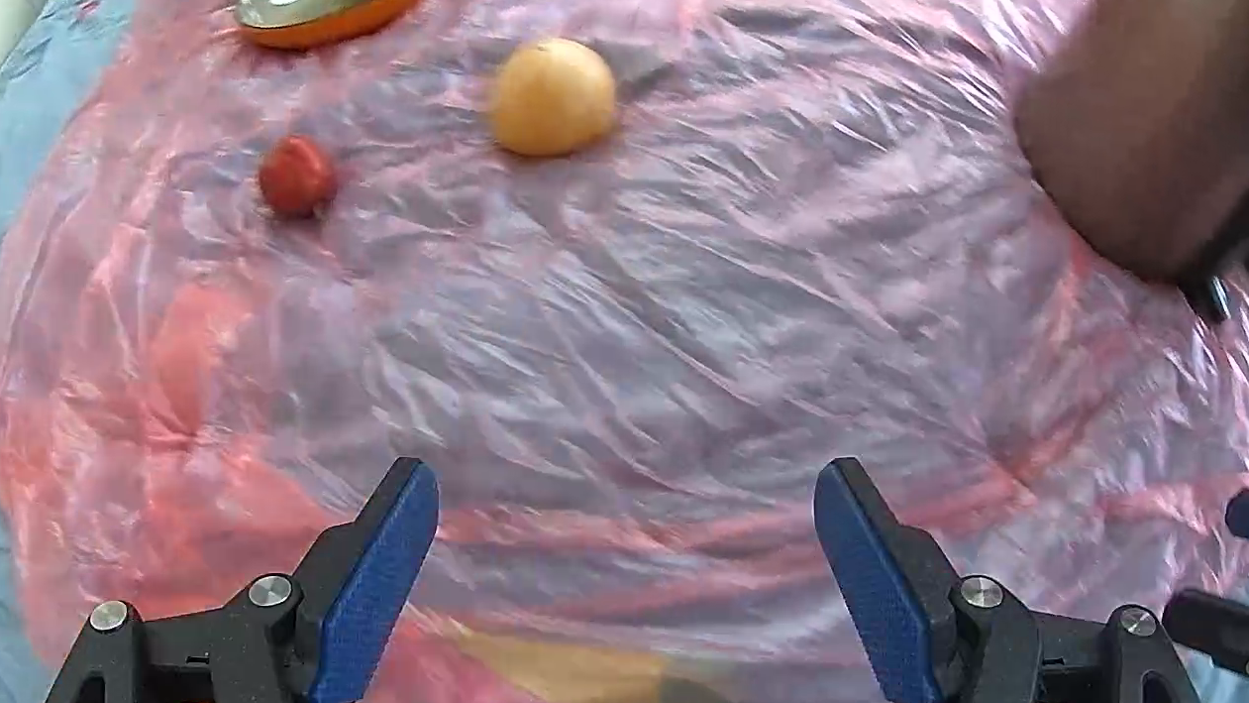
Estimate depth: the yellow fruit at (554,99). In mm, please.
~225 mm.
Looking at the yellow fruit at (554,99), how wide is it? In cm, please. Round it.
~5 cm.
